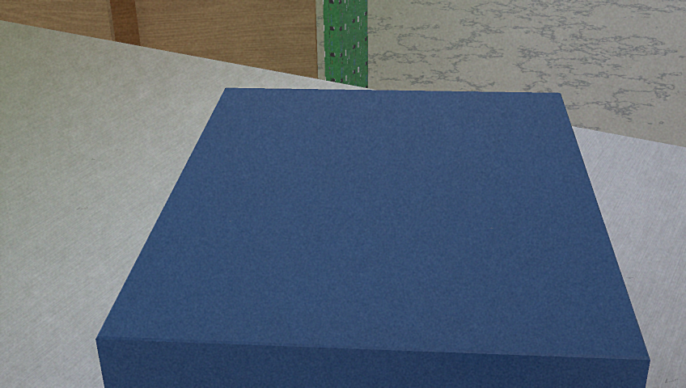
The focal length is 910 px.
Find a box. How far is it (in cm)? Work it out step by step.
Position in the image: (378, 251)
Endpoints: (147, 238), (608, 238)
Span in the image = 608 − 147 = 461 px
Real span ≈ 20.0 cm
Depth = focal length × real span / span in the image = 910 × 20.0 / 461 = 39.5 cm
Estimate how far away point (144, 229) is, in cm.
46.1
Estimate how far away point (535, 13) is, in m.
3.50
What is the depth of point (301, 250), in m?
0.39
